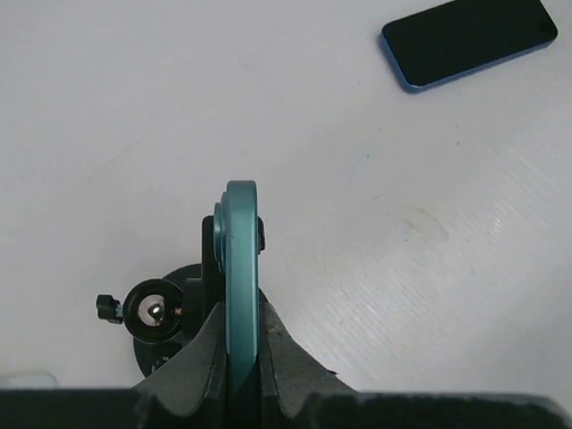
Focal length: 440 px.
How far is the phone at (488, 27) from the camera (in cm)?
40.2
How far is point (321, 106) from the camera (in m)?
0.389
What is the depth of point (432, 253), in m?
0.354
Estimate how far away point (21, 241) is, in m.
0.379
